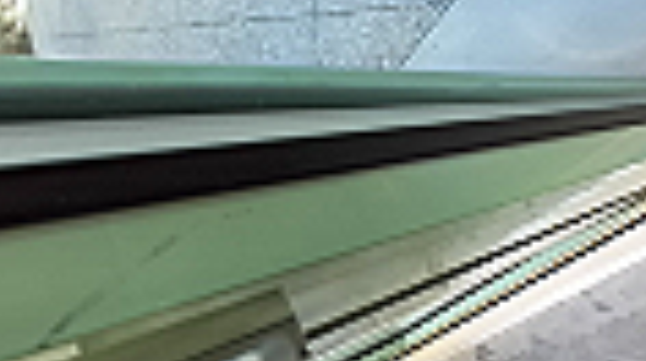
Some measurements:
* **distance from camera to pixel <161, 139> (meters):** 0.163
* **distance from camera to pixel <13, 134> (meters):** 0.144
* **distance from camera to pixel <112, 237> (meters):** 0.150
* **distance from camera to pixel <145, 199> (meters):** 0.149
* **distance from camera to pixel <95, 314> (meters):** 0.164
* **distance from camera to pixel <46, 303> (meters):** 0.149
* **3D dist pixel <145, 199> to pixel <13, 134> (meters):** 0.038
